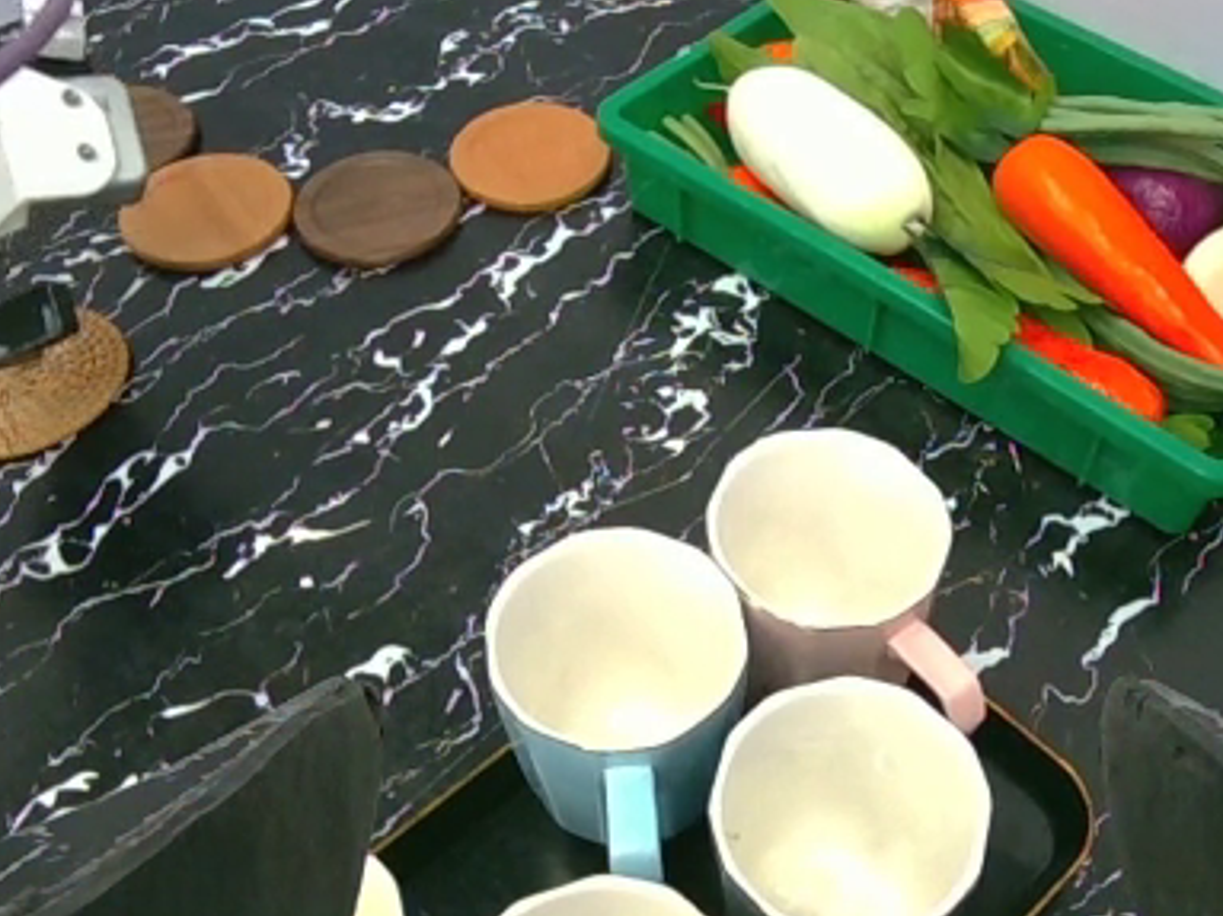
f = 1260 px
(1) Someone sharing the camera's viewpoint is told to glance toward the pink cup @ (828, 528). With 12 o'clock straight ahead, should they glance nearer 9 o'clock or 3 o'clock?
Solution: 3 o'clock.
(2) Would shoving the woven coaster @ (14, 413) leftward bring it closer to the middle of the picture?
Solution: No.
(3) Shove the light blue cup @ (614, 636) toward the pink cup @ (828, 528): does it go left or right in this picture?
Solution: Right.
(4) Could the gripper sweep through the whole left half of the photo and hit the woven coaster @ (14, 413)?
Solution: Yes.
